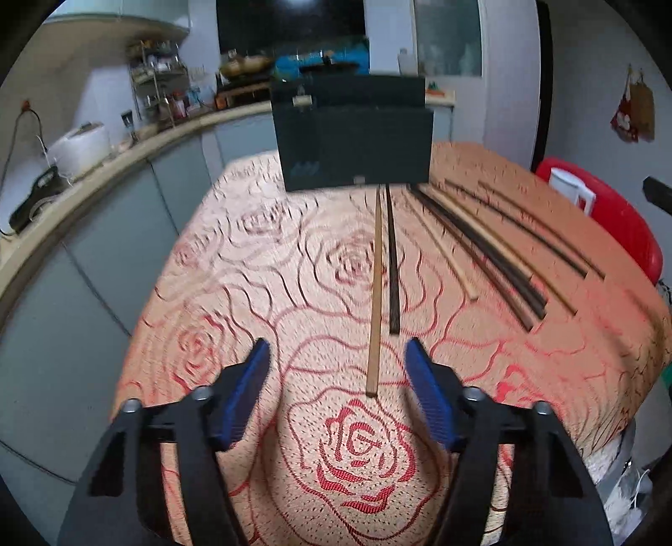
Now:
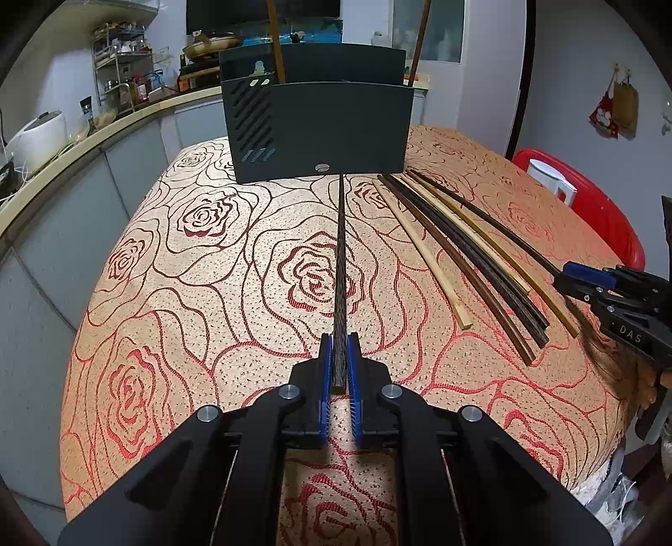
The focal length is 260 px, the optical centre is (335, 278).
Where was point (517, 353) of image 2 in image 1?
[517, 321]
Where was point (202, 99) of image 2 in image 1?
[241, 118]
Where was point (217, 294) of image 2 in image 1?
[278, 274]
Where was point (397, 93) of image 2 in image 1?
[419, 118]
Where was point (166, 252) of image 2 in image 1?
[229, 245]
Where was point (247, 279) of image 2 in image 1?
[301, 264]
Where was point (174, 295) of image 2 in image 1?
[241, 275]
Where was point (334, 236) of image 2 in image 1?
[371, 233]
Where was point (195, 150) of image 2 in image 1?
[243, 165]
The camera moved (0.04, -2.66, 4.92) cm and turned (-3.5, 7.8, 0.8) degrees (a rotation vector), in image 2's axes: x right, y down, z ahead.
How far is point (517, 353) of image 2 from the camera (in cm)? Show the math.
Match in image 1: (517, 321)
Lens distortion: too large to triangulate
Depth by eye ≈ 13.1 cm
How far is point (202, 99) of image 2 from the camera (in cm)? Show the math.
Match in image 1: (241, 118)
Lens distortion: too large to triangulate
Depth by eye ≈ 77.2 cm
